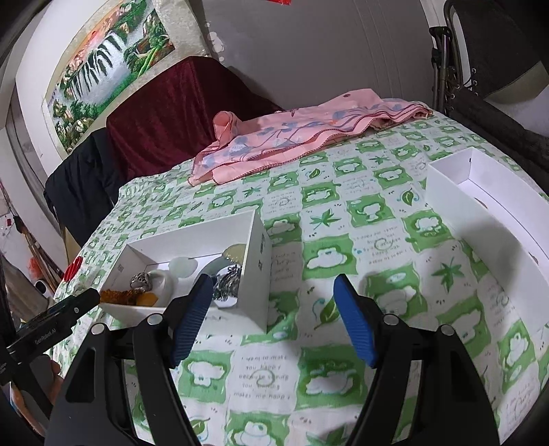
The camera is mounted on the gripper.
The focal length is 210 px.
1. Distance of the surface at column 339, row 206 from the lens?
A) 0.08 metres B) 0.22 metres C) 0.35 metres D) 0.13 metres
B
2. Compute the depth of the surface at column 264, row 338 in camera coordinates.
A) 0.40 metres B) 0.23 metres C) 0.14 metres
C
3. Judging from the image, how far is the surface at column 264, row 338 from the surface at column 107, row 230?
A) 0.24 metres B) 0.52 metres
B
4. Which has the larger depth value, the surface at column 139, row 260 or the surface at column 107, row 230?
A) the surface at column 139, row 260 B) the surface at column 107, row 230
B
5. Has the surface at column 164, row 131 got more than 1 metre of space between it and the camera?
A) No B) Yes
A
